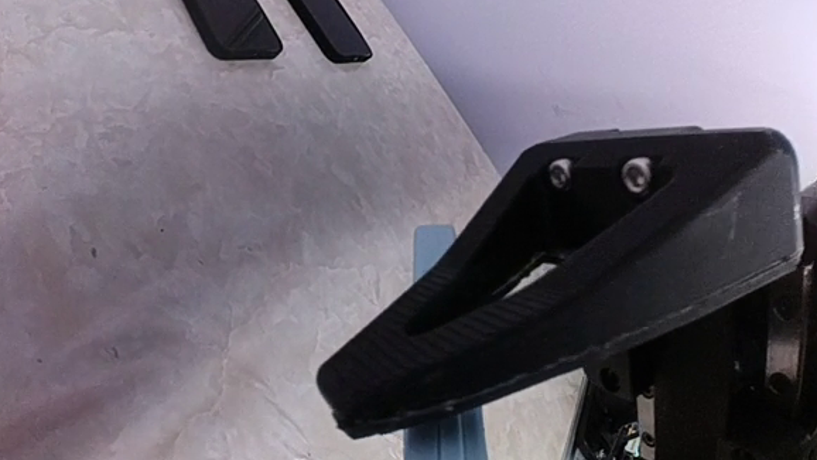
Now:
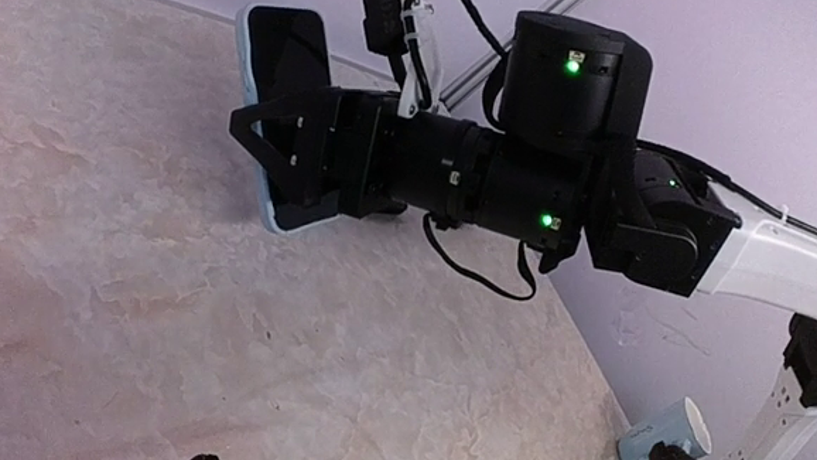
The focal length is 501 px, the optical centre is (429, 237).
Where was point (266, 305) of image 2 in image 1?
[87, 209]
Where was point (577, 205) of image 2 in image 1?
moved
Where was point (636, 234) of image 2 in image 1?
moved
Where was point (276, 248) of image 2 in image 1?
[100, 127]
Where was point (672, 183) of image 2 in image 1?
moved
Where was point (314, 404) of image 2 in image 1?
[167, 336]
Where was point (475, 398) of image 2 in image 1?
[385, 280]
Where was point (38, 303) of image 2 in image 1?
out of view
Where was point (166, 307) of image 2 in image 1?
out of view
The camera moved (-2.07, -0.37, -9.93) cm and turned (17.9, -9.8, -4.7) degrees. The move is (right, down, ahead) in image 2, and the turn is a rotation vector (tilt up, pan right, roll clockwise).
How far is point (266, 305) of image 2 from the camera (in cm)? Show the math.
Same point in image 1: (87, 209)
Lens distortion: too large to triangulate
Estimated depth ≈ 32.7 cm
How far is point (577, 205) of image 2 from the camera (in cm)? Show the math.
Same point in image 1: it moved, so can't triangulate
Estimated depth ≈ 24.9 cm
